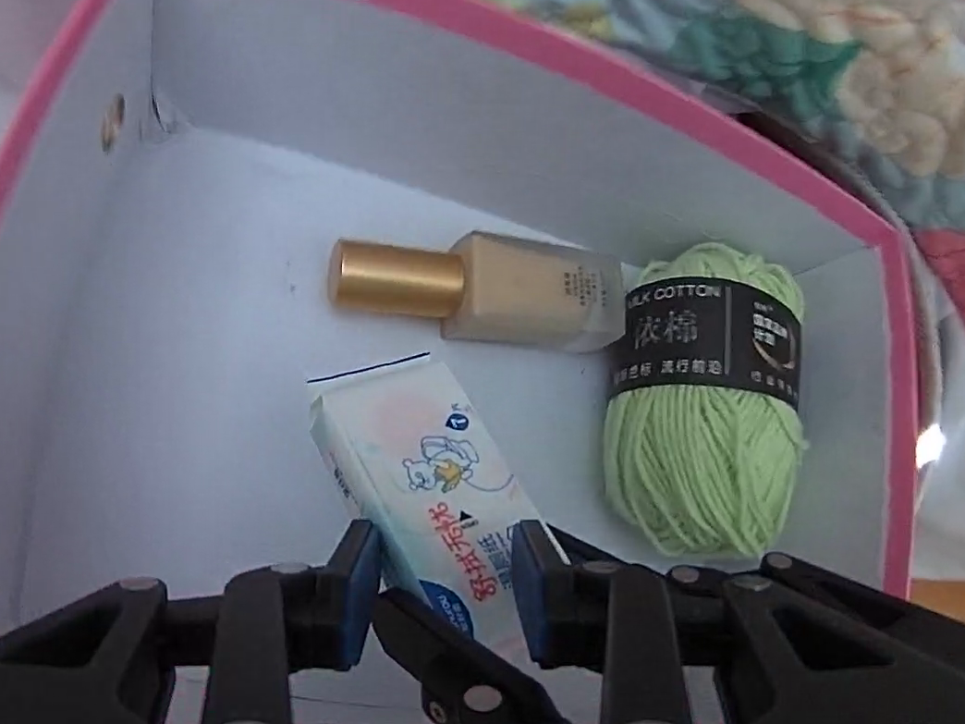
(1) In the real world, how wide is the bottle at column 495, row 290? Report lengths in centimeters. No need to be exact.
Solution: 4
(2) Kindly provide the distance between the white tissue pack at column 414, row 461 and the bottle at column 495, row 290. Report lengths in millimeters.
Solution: 96
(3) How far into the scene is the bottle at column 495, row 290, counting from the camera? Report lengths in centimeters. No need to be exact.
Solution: 24
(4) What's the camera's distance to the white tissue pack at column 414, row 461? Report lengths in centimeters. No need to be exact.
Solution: 17
